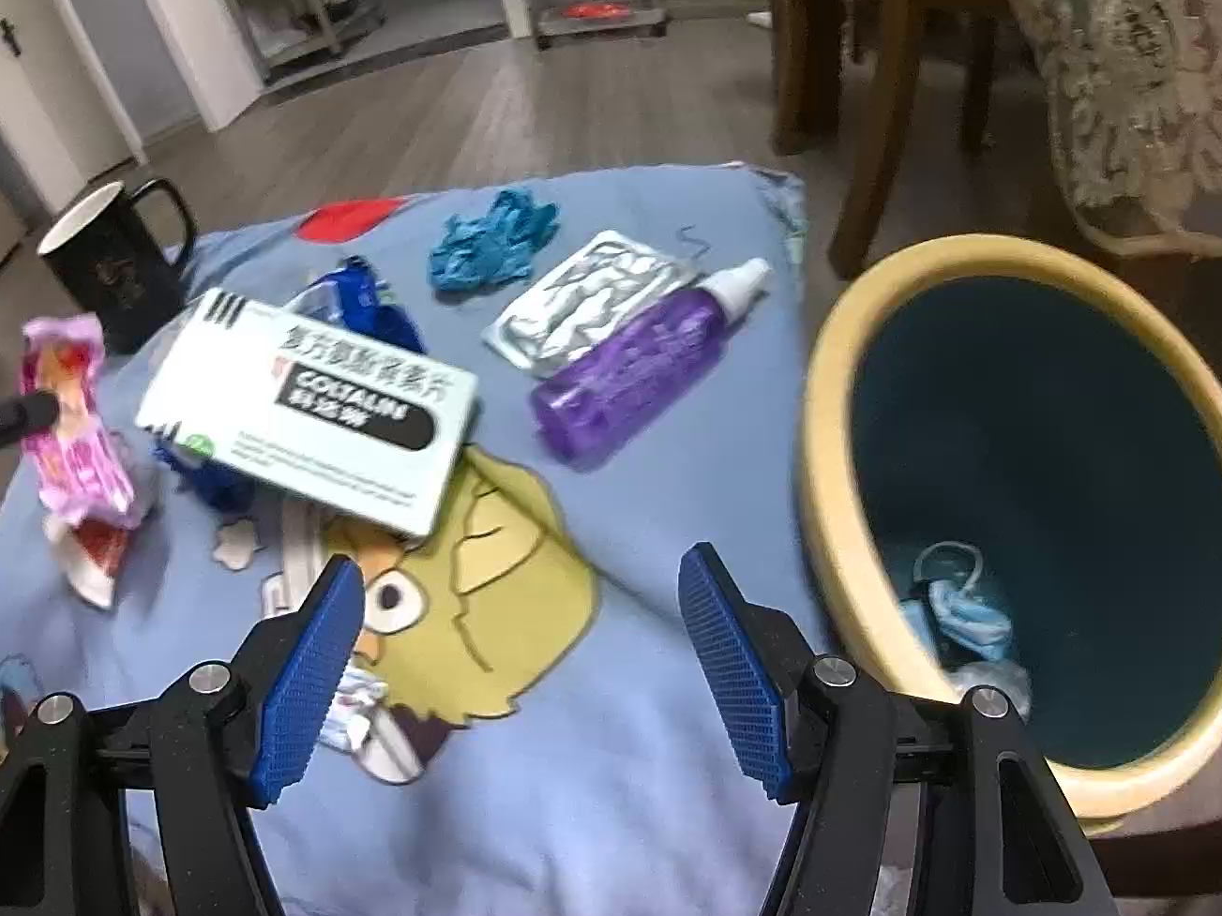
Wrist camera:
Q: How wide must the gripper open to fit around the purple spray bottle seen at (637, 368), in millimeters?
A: About 36 millimeters across.
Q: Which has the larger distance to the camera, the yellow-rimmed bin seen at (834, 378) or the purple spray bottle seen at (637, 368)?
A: The more distant is the purple spray bottle.
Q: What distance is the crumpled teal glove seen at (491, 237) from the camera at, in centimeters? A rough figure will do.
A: Looks like 29 centimeters.
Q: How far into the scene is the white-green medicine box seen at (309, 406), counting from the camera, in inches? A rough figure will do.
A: Maybe 8 inches.
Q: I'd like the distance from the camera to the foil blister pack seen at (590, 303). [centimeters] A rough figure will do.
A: It's about 26 centimeters away.
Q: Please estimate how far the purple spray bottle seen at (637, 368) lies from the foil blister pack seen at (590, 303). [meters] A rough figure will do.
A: About 0.06 meters.
